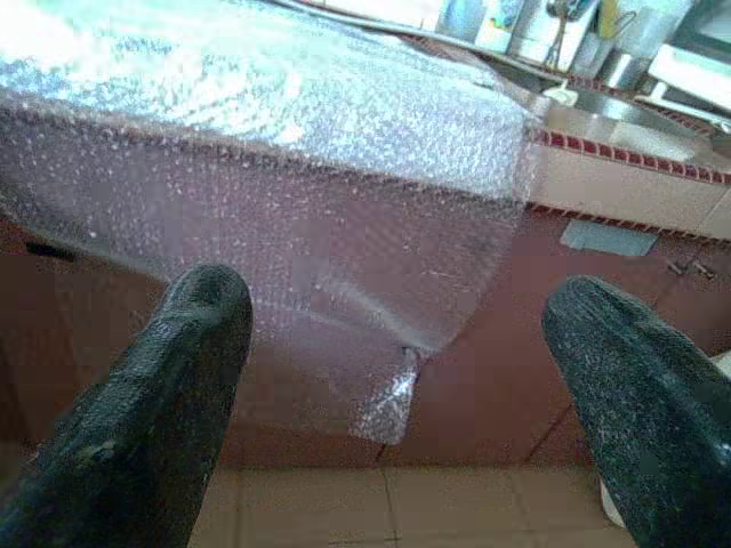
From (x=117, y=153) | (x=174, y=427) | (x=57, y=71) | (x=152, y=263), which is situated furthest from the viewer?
(x=152, y=263)

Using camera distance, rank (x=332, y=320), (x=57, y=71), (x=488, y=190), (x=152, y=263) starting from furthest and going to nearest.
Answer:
(x=332, y=320) > (x=152, y=263) > (x=488, y=190) > (x=57, y=71)

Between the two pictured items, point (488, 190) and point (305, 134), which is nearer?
point (305, 134)

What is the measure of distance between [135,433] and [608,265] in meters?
0.686

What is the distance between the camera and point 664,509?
0.067 metres

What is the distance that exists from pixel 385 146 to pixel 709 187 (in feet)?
1.279

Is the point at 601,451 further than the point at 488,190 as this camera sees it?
No

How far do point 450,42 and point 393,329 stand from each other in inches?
21.84

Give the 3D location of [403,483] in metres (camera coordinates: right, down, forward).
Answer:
(0.064, 0.419, 0.909)

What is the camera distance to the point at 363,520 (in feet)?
2.759

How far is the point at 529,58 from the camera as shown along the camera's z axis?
96.7 centimetres

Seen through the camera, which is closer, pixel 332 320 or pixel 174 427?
pixel 174 427

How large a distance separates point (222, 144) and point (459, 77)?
10.06 inches

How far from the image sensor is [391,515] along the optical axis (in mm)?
859

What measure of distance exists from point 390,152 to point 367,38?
16.3 cm

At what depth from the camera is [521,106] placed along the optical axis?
46.3 centimetres

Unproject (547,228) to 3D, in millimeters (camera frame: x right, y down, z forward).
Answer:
(223, -54, 585)

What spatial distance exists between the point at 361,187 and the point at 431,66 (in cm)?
16.1

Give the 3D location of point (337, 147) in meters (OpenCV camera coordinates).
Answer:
(-0.029, -0.105, 0.393)

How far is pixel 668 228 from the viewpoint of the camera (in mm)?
549

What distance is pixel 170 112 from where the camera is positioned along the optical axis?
0.356 m

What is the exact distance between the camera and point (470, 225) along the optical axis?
18.07 inches

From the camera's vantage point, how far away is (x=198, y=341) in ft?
0.237
